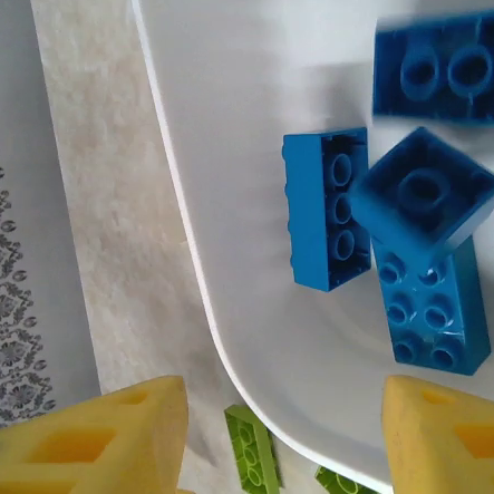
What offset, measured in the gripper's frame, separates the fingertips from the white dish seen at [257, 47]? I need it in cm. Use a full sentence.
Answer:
To touch the white dish, the robot must shift its gripper 1.1 centimeters left, 6.1 centimeters up and 14.1 centimeters forward.
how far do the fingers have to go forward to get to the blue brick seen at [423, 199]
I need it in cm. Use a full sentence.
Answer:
Along the tool axis, the blue brick seen at [423, 199] sits beyond the tool tip by 5.3 centimeters.
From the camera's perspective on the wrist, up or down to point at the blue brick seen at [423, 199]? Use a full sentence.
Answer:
To be aimed dead at the blue brick seen at [423, 199], I should move in my camera view up.
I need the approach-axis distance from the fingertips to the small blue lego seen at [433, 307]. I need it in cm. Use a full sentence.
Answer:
In the pointing direction, the distance still to close between the jaws and the small blue lego seen at [433, 307] is 6.1 centimeters.
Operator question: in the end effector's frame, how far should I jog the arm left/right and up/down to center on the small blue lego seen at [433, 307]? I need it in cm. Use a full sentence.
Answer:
In the tool frame, pointing the fingers straight at the small blue lego seen at [433, 307] calls for a shift of 5.4 centimeters right and 2.0 centimeters down.
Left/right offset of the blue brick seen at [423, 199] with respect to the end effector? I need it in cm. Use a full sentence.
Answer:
I need to move sideways to line up with the blue brick seen at [423, 199], and the move is 4.2 centimeters right.
